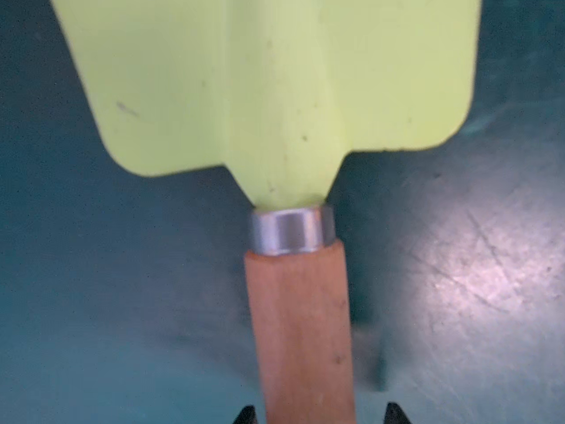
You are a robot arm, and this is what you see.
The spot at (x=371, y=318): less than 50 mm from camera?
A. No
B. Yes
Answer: A. No
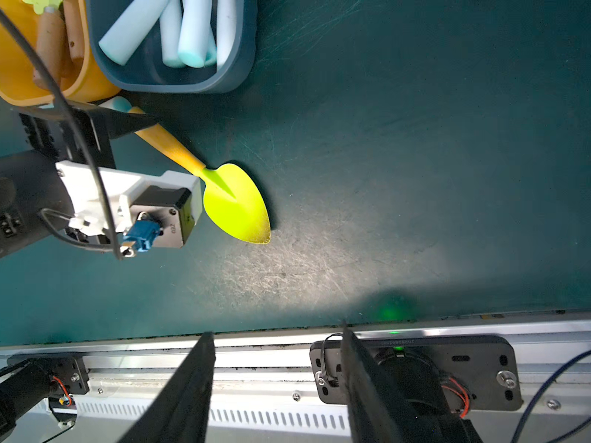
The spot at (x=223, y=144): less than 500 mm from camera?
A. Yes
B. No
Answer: A. Yes
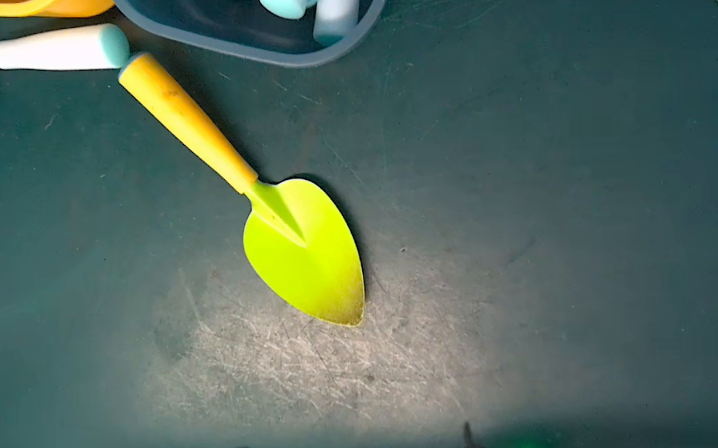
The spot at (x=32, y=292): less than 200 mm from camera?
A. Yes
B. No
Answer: B. No
